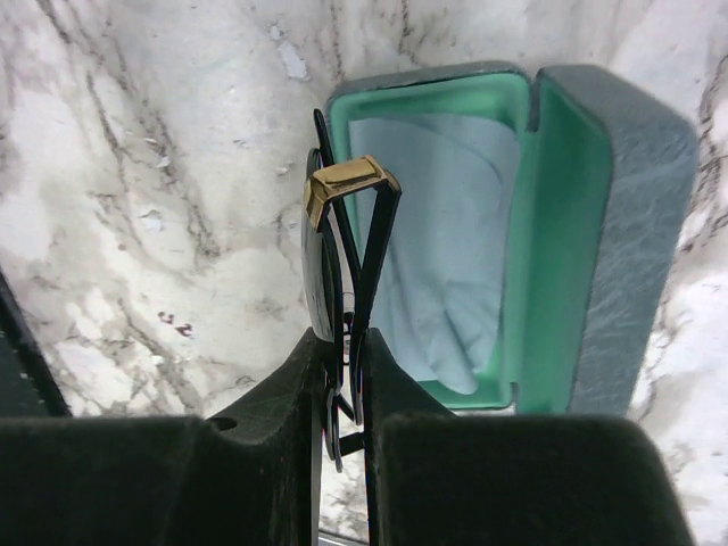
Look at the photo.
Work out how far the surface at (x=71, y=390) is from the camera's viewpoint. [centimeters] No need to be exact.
Around 28 centimeters.
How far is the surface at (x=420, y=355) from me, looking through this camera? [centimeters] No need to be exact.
The camera is 23 centimeters from the surface at (x=420, y=355).
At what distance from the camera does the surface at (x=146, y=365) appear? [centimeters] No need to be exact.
Approximately 26 centimeters.
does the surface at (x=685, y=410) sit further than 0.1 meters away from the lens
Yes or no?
Yes.
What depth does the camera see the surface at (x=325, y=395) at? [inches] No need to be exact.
5 inches, roughly.
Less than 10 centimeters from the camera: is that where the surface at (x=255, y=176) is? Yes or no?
No.
